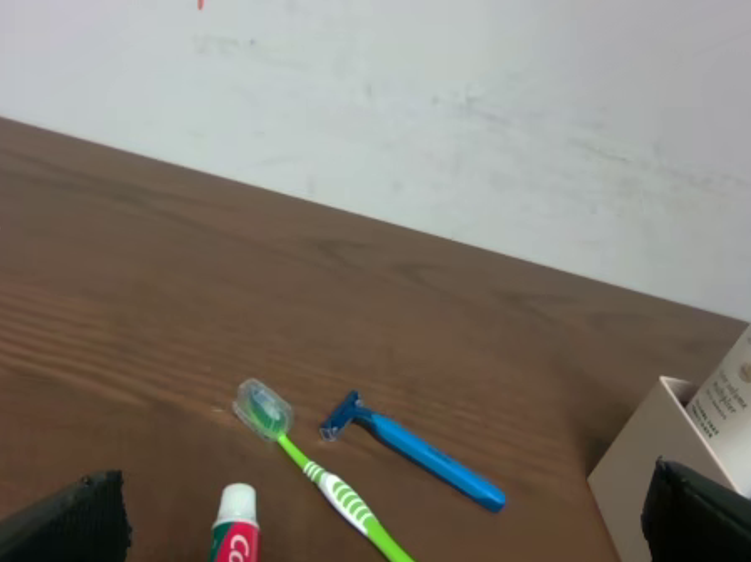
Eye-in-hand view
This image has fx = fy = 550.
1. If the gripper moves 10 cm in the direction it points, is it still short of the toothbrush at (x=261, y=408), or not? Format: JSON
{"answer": true}
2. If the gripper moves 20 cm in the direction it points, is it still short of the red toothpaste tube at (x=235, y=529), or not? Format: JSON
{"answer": false}
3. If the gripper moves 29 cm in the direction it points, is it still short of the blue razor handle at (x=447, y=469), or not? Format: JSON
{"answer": false}
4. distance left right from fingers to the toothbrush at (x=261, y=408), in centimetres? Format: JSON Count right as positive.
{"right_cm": -6.6}
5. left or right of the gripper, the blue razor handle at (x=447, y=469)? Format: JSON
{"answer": "right"}
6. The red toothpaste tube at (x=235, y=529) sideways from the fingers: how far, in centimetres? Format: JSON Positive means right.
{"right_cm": -6.2}
